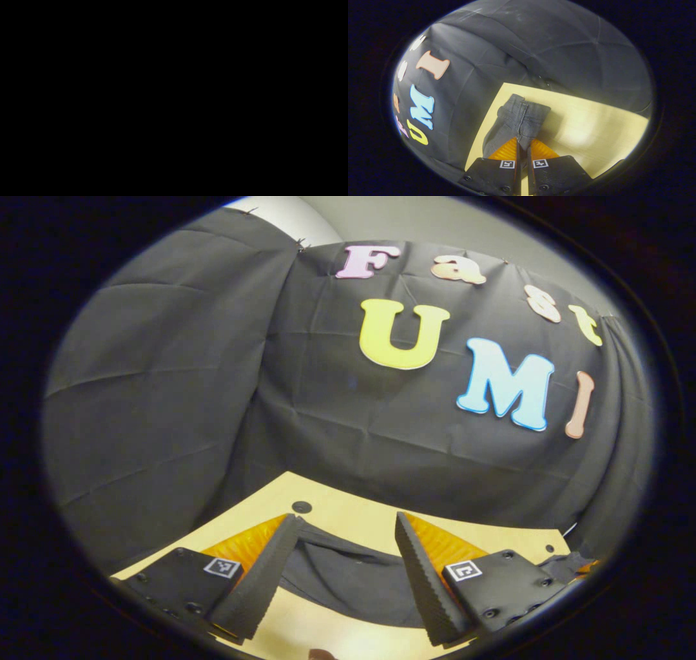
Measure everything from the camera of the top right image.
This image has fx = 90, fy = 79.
Depth check: is the spot at column 466, row 68 in front of the pale wooden table at column 593, row 130 from the camera's point of view?
=> No.
So how far away from us is the spot at column 520, row 82 in this picture, in mm? No need to be exact. Reply in plain English.
=> The z-distance from the camera to the spot at column 520, row 82 is 777 millimetres.
how far is it the spot at column 520, row 82 to the pale wooden table at column 593, row 130
Report lengths in mm. No need to be exact. Reply in plain English.
=> Taking depth into account, the spot at column 520, row 82 and the pale wooden table at column 593, row 130 are 722 millimetres apart.
farther from camera: the spot at column 448, row 96 or the spot at column 557, row 94? Reply in plain English.
=> Depth comparison of the spot at column 448, row 96 and the spot at column 557, row 94: the farther is the spot at column 448, row 96.
Quick sanity check: the spot at column 561, row 77 more than 1000 millimetres out from the camera?
=> No.
